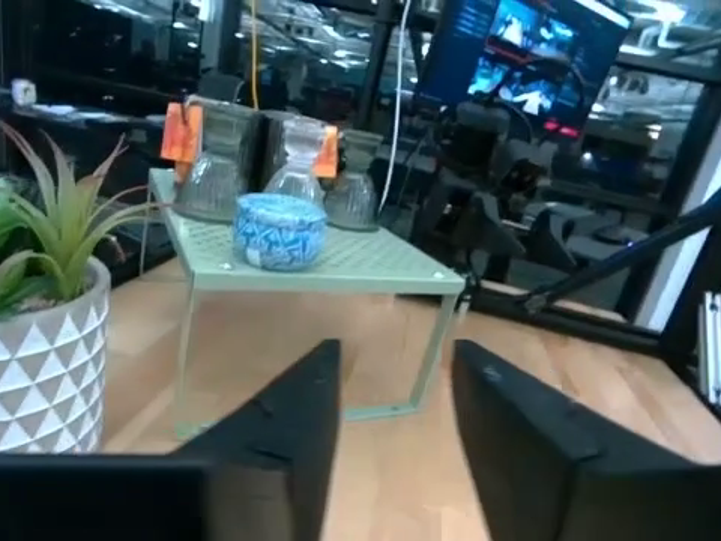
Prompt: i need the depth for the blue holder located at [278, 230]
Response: About 12.6 inches

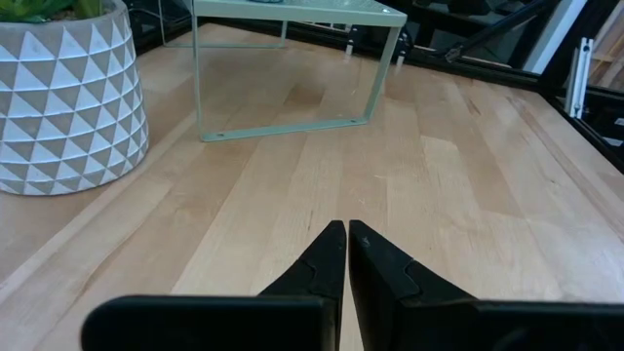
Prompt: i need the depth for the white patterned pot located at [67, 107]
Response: About 8.2 inches

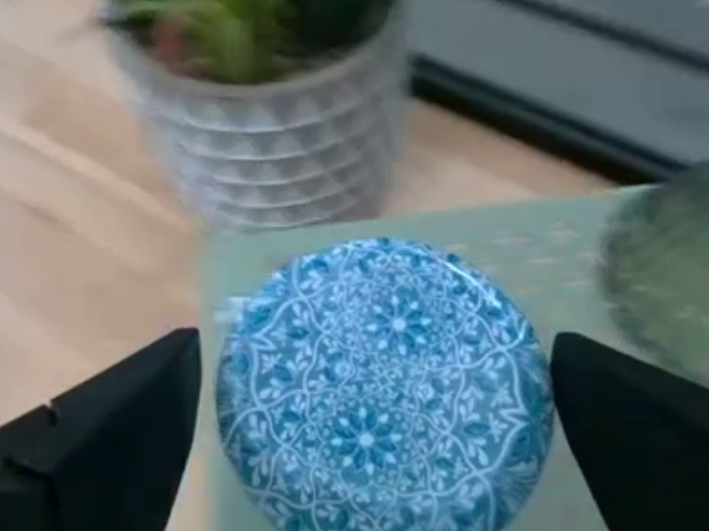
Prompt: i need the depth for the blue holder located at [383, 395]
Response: About 3.7 inches

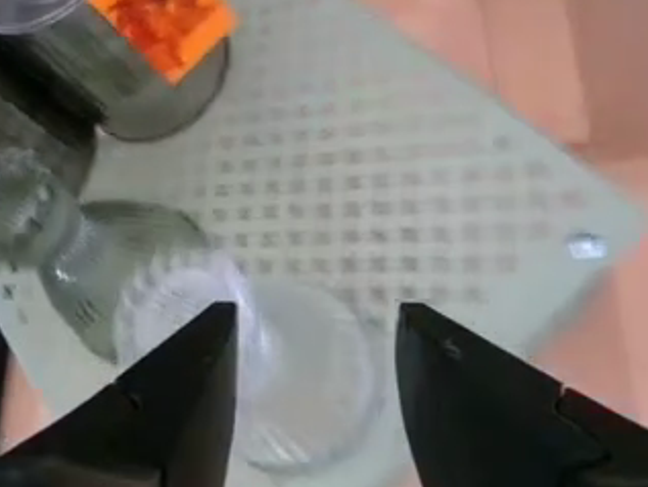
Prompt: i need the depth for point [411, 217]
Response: About 9.8 inches

